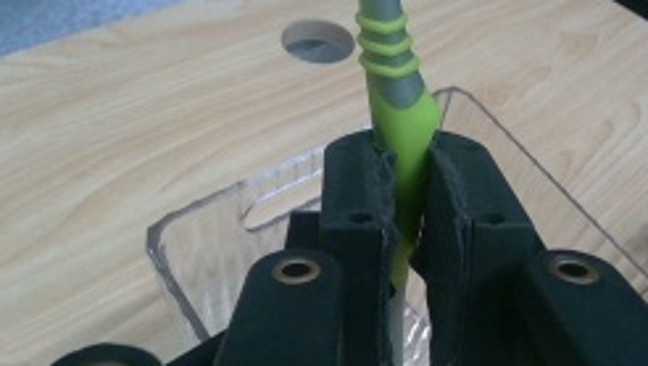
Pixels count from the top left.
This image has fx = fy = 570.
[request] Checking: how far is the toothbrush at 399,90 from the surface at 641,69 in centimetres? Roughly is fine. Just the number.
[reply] 38
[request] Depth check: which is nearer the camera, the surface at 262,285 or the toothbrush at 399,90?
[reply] surface at 262,285
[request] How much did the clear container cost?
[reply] I can't tell the container's price from the photo.
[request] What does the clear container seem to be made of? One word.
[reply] Plastic
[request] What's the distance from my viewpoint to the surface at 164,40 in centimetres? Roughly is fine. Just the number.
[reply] 37
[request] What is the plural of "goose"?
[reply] It's "geese".
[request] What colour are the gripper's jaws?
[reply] The gripper's jaws are black.
